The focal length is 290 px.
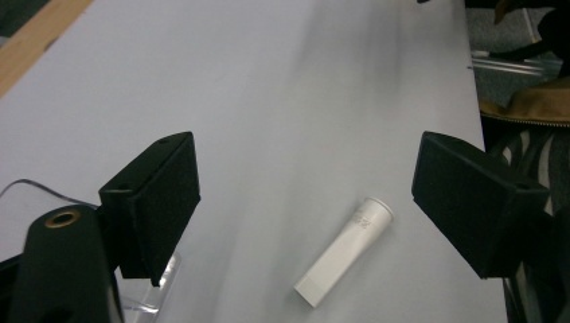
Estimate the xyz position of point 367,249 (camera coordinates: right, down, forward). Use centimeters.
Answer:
(6.4, 6.8, 22.6)

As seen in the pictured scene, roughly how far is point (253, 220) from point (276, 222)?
19mm

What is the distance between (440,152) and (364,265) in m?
0.152

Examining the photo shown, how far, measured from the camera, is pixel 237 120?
11.58 inches

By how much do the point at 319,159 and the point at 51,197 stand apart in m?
0.195

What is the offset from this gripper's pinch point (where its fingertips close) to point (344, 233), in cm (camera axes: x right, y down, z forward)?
(3.9, 5.7, 10.4)

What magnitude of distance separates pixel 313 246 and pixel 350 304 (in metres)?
0.048

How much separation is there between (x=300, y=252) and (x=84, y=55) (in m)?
0.351

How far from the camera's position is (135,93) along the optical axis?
319mm

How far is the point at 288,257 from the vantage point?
226 mm

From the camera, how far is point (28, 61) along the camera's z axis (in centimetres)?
37.9

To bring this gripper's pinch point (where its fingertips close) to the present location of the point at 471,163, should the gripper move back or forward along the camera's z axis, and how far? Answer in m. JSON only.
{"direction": "back", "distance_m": 0.027}

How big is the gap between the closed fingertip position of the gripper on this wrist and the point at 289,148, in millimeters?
167

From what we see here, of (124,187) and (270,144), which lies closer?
(124,187)

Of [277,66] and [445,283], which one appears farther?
[277,66]

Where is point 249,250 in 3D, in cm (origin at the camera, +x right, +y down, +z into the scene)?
(-2.8, 7.0, 22.9)

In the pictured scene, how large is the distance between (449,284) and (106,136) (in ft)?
1.084

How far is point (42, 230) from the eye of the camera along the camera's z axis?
0.205 ft

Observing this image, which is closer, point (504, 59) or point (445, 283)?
point (445, 283)

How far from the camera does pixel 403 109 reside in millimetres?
291

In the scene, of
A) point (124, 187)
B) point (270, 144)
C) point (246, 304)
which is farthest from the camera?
point (270, 144)

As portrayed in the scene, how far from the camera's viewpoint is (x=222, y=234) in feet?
0.777

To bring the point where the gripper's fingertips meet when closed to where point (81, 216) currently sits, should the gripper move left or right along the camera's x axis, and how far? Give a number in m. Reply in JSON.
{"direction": "left", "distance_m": 0.052}

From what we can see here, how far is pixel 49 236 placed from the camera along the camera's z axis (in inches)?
2.40

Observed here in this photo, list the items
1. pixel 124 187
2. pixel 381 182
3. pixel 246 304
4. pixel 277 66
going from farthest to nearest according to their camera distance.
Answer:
pixel 277 66 > pixel 381 182 > pixel 246 304 > pixel 124 187

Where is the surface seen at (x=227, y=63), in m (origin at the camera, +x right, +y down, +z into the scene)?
(-0.065, -0.112, 0.335)

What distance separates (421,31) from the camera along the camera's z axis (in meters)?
0.345
